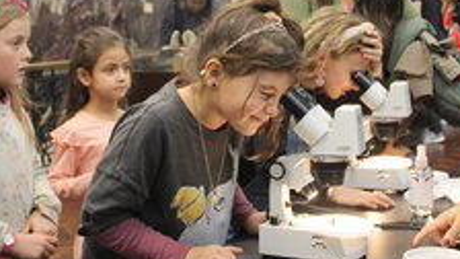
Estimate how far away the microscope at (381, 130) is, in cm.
287.7
